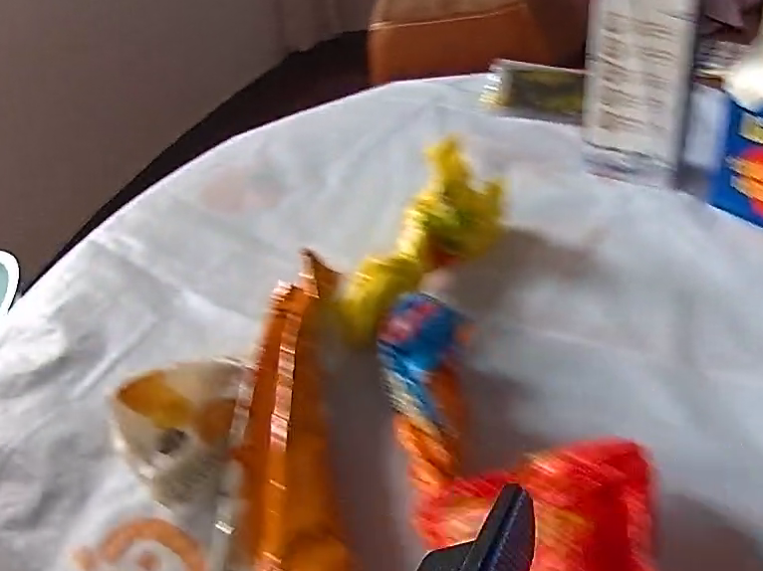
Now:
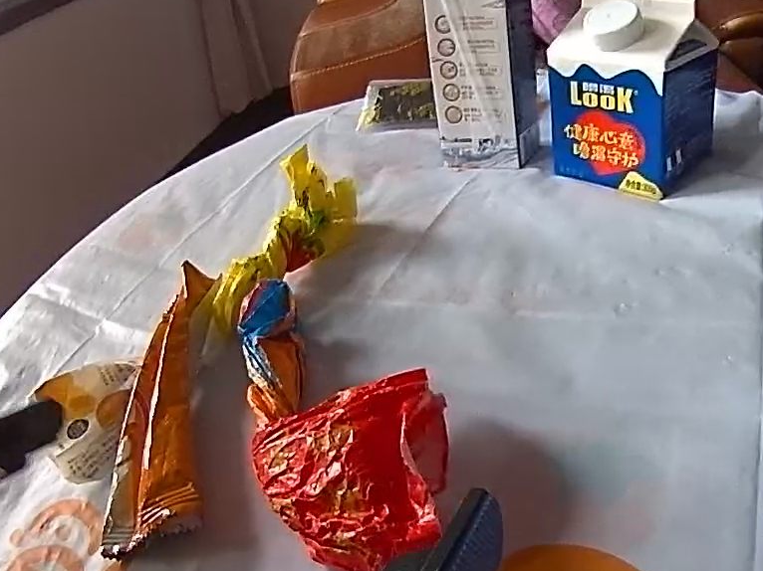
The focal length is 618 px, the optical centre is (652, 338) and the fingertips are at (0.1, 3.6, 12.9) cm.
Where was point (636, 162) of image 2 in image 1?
out of view
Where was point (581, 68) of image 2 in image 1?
out of view
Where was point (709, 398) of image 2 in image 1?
out of view
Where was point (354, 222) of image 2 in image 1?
[496, 224]
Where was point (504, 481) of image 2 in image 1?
[709, 569]
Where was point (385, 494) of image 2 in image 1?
out of view
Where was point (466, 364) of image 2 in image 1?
[654, 427]
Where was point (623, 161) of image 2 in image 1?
out of view
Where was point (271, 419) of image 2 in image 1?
[441, 472]
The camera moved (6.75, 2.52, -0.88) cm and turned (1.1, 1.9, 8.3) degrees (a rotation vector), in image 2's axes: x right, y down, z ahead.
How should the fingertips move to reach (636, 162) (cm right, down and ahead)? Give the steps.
Same point in image 1: out of view, so can't triangulate
Depth by eye ≈ 32.5 cm
Right of the camera ≈ -0.9 cm
Down from the camera ≈ -9.5 cm
Offset = (right, down, depth) - fingertips = (-0.9, -9.5, 32.5) - (0.1, 3.6, 12.9) = (-1.0, -13.1, 19.6) cm
Would closing now pinch that exact spot? no
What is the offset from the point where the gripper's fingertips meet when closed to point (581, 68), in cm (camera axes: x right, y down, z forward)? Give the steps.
Same point in image 1: out of view, so can't triangulate
Depth by eye ≈ 30.4 cm
Right of the camera ≈ -3.8 cm
Down from the camera ≈ -14.4 cm
Offset = (right, down, depth) - fingertips = (-3.8, -14.4, 30.4) - (0.1, 3.6, 12.9) = (-3.9, -18.0, 17.5) cm
Would closing now pinch that exact spot? no
